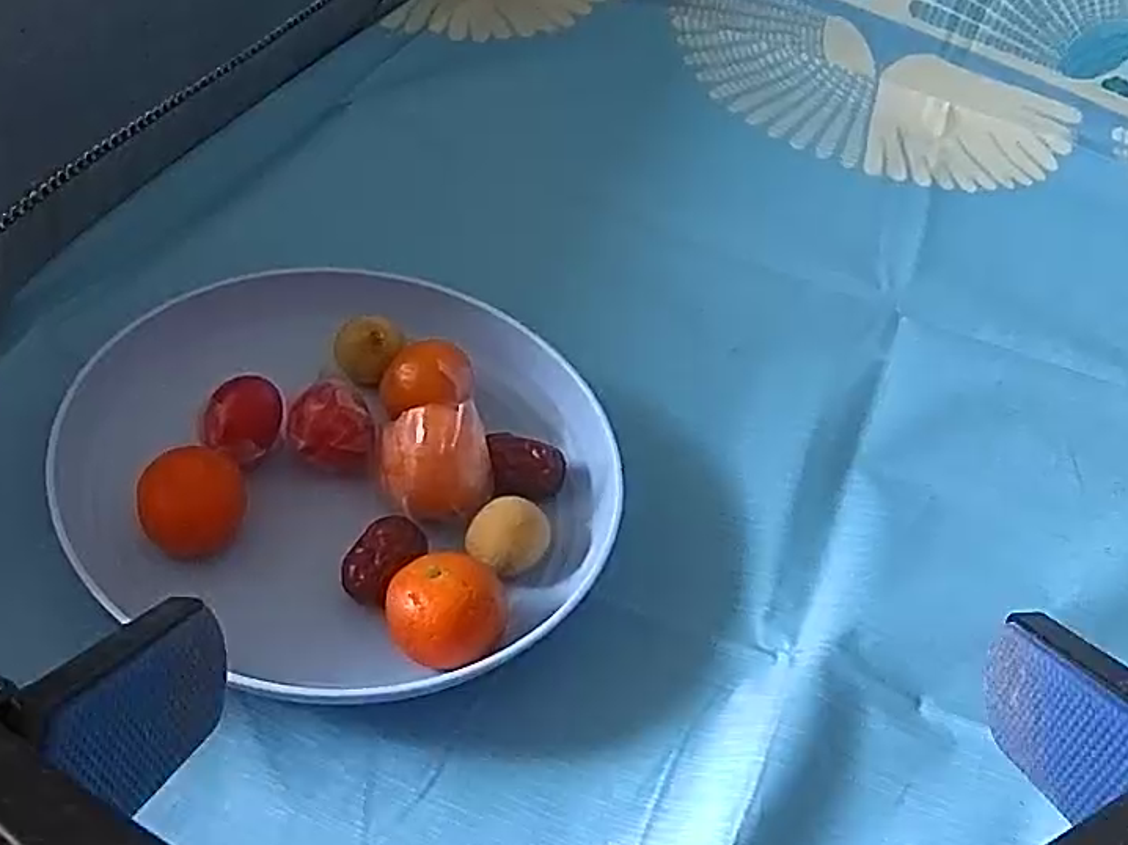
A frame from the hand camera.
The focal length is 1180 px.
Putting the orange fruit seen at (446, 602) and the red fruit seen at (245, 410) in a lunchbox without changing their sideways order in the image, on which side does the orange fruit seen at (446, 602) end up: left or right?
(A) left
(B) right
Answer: B
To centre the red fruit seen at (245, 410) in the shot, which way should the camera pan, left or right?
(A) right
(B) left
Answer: B
